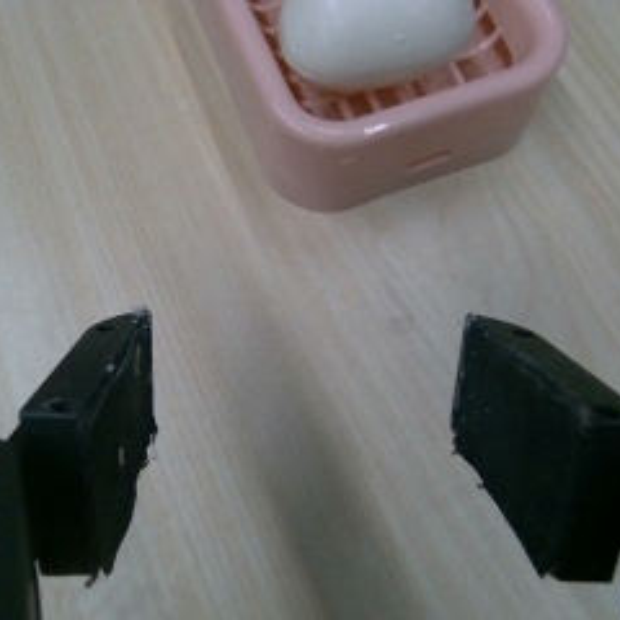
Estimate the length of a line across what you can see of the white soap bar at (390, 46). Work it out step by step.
Physical size ≈ 4.6 cm
Endpoints: (282, 46), (461, 46)
Size in pixels = 461 - 282 = 179 px
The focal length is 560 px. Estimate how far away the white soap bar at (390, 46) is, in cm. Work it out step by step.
Depth = focal length · physical size / size in pixels = 560 · 4.6 / 179 = 14.4 cm
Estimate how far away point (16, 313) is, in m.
0.17
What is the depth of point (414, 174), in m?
0.17
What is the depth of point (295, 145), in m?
0.15
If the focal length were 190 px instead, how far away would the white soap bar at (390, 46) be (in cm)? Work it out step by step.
Depth = focal length · physical size / size in pixels = 190 · 4.6 / 179 = 4.9 cm
